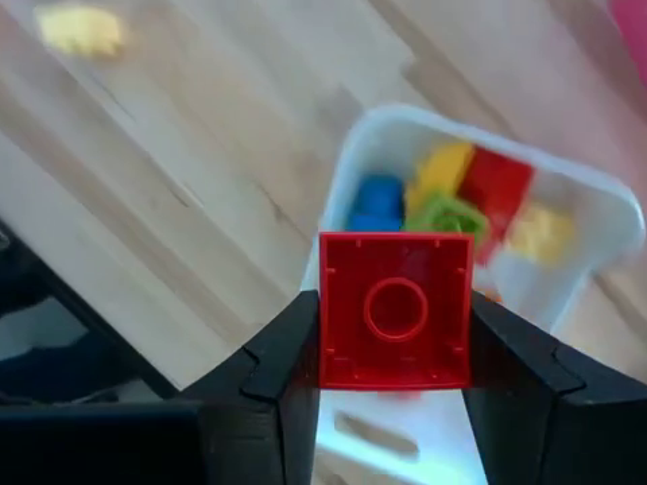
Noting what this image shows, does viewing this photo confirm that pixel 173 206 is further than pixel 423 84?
Yes

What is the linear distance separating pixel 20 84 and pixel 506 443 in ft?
1.262

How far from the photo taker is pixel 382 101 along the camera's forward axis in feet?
0.879

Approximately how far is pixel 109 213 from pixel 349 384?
1.001 ft

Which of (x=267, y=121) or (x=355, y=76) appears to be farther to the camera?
(x=267, y=121)

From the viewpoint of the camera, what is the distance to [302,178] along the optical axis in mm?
296

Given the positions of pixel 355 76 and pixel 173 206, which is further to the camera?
pixel 173 206

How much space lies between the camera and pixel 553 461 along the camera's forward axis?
5.9 centimetres

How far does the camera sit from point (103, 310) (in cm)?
37.5

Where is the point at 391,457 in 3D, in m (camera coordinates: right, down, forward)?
(0.041, 0.128, 0.257)

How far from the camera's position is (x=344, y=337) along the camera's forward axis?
9.5 cm

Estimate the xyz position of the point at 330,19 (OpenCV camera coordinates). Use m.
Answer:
(0.005, -0.133, 0.262)

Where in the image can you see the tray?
(599,202)

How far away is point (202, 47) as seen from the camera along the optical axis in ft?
0.940

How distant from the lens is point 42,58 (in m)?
0.317

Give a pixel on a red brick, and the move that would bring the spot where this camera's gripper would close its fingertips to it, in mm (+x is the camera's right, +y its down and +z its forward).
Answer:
(395, 310), offset (-3, -4, -14)

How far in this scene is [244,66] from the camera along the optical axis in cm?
28.3

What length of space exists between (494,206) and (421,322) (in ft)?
0.557

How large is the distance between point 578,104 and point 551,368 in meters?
0.231
